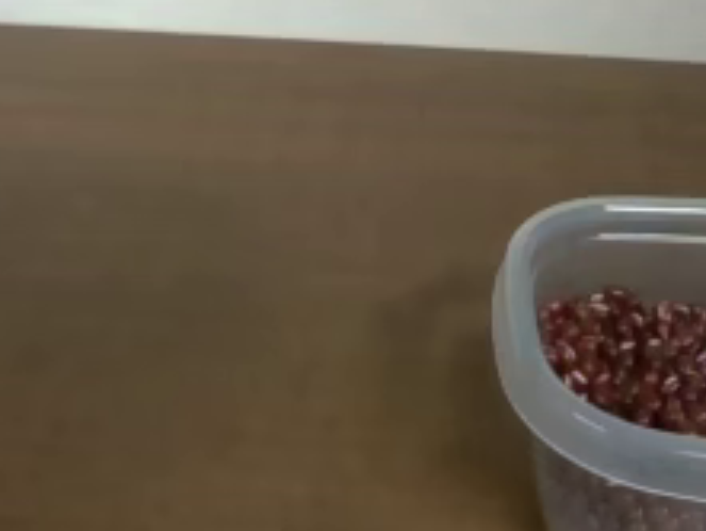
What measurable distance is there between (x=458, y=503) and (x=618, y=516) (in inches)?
2.63

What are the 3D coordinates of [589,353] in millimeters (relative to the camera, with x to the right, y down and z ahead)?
(71, 26, 312)

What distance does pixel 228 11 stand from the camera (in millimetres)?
618

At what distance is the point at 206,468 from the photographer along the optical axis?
1.110ft

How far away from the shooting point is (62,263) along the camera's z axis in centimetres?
42.7

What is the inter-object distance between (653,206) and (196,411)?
16.6cm

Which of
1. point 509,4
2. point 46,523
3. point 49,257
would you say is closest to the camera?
point 46,523

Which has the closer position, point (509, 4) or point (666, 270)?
point (666, 270)

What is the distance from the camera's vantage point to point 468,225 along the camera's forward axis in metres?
0.460

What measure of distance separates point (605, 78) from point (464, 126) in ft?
0.356

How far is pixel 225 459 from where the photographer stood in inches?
13.48

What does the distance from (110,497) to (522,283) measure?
0.466ft

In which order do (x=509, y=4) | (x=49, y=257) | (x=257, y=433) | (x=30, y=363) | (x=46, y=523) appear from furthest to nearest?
(x=509, y=4)
(x=49, y=257)
(x=30, y=363)
(x=257, y=433)
(x=46, y=523)

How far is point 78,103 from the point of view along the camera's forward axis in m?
0.544

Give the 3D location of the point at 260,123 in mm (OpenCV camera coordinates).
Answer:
(-47, -74, 533)

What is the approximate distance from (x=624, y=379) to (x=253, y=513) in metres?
0.118

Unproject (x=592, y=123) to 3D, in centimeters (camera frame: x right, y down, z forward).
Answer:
(12.7, -7.6, 54.3)

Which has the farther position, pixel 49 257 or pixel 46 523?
pixel 49 257

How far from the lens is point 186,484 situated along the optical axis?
33.3cm

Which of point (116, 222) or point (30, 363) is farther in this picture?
point (116, 222)

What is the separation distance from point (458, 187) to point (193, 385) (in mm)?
175

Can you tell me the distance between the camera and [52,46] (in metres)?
0.606

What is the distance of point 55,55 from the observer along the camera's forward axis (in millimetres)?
593
